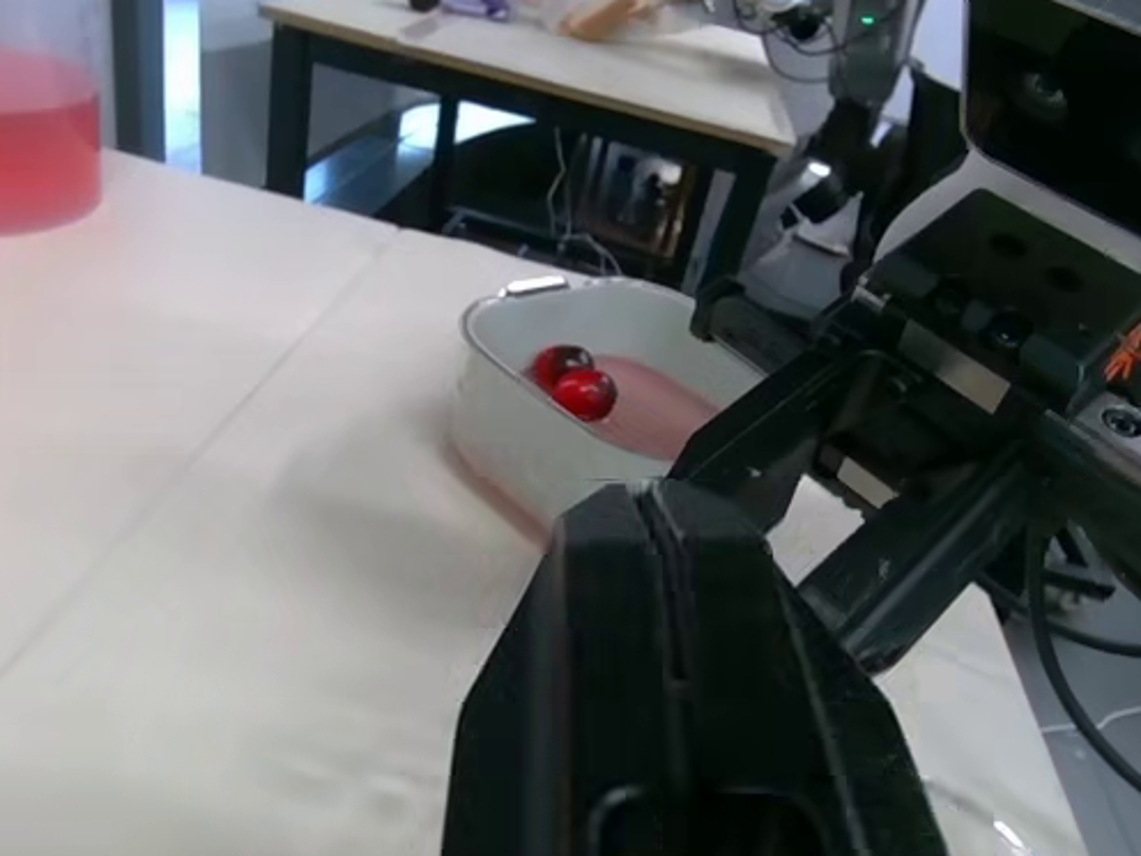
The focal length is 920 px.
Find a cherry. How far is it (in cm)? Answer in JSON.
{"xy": [585, 392], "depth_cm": 44.2}
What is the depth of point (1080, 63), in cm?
11.2
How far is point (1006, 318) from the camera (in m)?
0.142
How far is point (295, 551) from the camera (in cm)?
37.7
